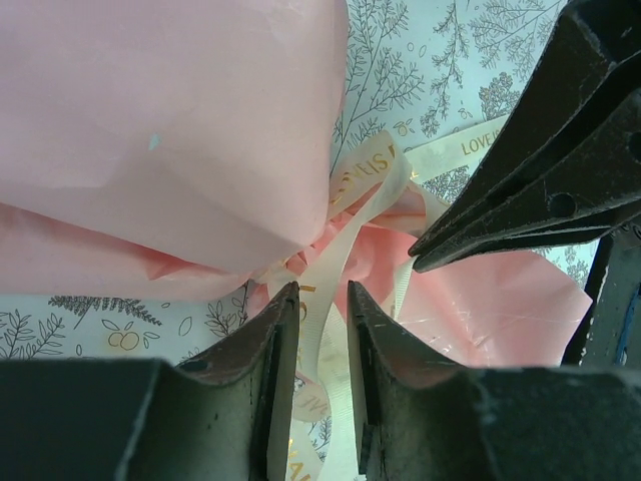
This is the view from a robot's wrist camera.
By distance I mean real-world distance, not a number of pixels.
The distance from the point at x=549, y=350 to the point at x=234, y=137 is 20.0 cm.
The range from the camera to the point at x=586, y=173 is 10.8 cm.
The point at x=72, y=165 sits 8.9 cm from the camera.
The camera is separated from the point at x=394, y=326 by 10.0 cm.
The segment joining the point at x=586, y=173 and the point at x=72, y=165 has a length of 13.2 cm.
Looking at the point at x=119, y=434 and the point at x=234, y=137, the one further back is the point at x=234, y=137.
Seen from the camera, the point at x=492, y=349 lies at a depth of 22.4 cm.
